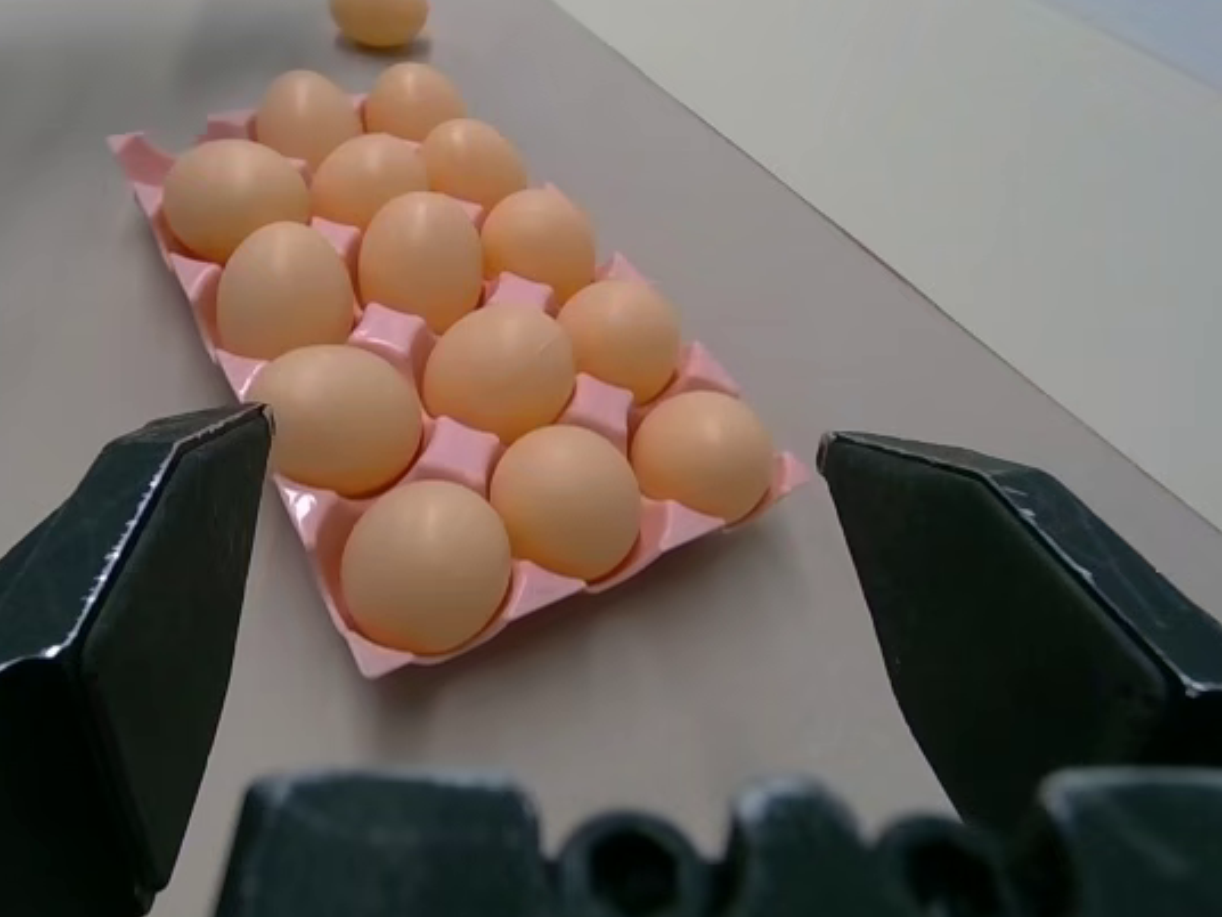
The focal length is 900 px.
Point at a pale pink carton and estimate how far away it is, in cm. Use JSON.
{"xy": [142, 153], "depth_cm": 32.3}
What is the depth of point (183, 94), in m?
0.408
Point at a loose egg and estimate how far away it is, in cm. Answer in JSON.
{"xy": [377, 5], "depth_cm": 43.2}
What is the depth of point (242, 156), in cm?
28.9
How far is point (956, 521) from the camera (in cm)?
7.6
